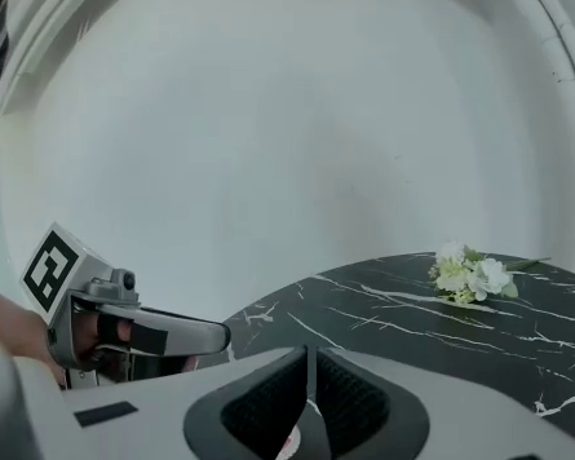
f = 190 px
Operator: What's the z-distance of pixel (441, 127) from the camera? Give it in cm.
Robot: Roughly 45.6cm from the viewpoint.
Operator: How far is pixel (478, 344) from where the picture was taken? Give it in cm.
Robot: Looks like 14.3cm.
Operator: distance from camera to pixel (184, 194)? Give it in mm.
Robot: Maybe 658mm.
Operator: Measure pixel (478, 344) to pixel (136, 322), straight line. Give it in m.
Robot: approx 0.344m
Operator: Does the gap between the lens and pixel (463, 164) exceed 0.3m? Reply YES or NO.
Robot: YES
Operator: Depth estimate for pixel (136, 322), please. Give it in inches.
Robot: I'd estimate 4.4in.
